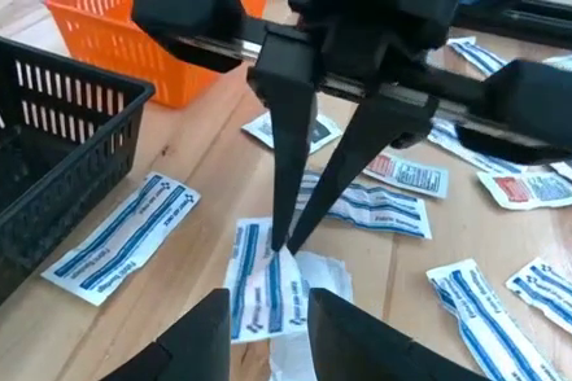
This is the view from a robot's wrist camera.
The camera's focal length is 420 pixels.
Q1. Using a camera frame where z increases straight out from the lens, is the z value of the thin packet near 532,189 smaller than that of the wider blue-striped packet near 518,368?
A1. no

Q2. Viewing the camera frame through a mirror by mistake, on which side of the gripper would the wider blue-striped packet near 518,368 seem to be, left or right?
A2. left

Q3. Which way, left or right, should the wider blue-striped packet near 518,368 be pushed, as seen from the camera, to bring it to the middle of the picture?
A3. left

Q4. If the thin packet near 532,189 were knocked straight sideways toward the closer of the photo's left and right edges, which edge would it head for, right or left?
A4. right

